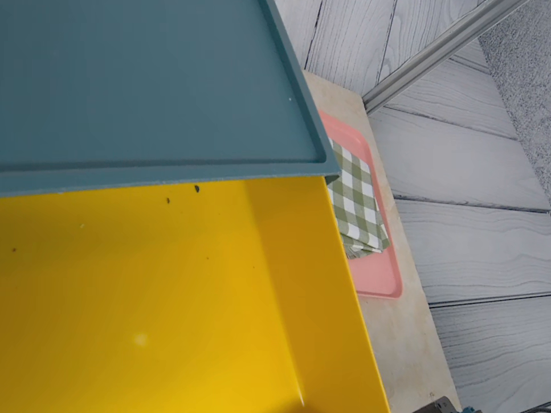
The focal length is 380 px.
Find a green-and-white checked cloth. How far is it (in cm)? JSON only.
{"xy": [360, 221], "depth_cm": 61.4}
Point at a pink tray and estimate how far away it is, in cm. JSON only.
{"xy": [375, 271], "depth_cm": 62.4}
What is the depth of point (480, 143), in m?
0.692
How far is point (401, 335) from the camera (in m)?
0.617
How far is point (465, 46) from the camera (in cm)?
70.6
